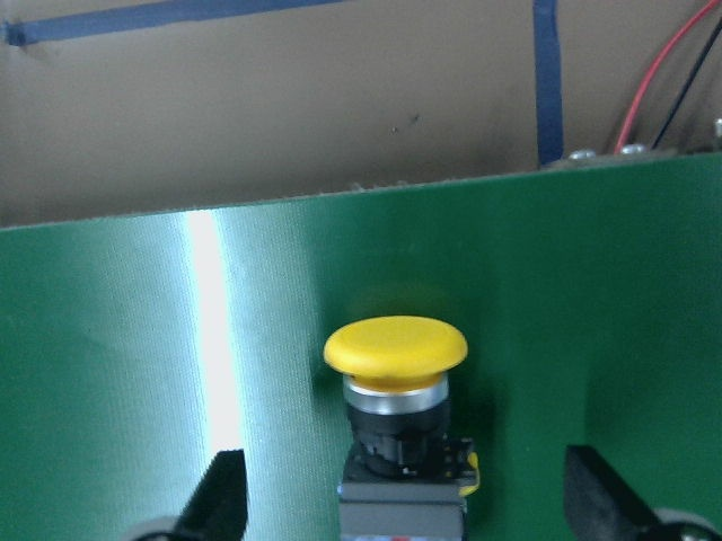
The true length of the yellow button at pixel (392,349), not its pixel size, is four centimetres.
